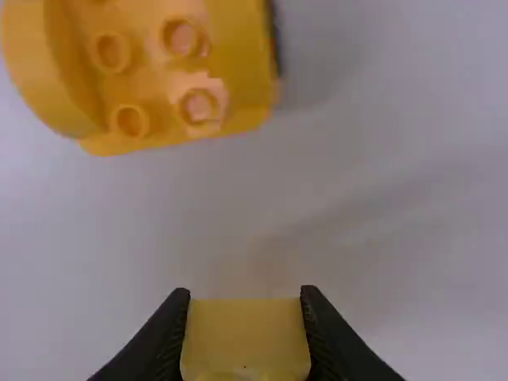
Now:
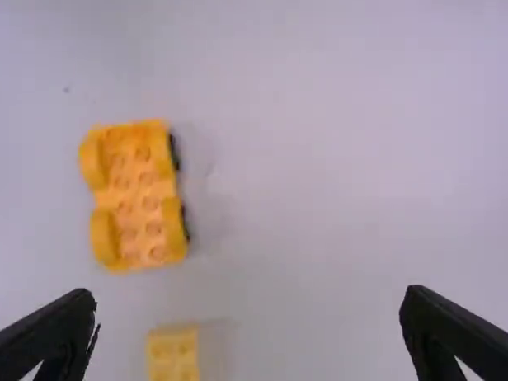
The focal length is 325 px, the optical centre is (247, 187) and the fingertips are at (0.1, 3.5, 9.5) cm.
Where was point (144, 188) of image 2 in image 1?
out of view
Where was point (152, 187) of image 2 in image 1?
out of view
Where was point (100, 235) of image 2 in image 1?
[32, 63]
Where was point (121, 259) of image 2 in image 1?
[109, 121]
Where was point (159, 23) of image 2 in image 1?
out of view
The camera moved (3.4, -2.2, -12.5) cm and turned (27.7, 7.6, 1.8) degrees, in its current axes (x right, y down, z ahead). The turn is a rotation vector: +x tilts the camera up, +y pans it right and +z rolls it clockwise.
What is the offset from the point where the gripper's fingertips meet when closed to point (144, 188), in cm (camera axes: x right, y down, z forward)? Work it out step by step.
Same point in image 1: out of view, so can't triangulate
Depth ≈ 20.0 cm
Right of the camera = (x - centre x) · depth / focal length = (144 - 247) · 20.0 / 325 = -6.3 cm
Down from the camera = (y - centre y) · depth / focal length = (188 - 187) · 20.0 / 325 = 0.1 cm
From the fingertips = (right, down, depth) - fingertips = (-6.3, 0.1, 20.0) - (0.1, 3.5, 9.5) = (-6.4, -3.4, 10.5) cm
Is that point where the fingertips would close? no
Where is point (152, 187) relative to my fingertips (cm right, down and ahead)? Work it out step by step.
Same point in image 1: out of view, so can't triangulate
Depth ≈ 20.0 cm
Right of the camera = (x - centre x) · depth / focal length = (152 - 247) · 20.0 / 325 = -5.8 cm
Down from the camera = (y - centre y) · depth / focal length = (187 - 187) · 20.0 / 325 = 0.0 cm
From the fingertips = (right, down, depth) - fingertips = (-5.8, 0.0, 20.0) - (0.1, 3.5, 9.5) = (-5.9, -3.5, 10.5) cm
Is that point where the fingertips would close? no
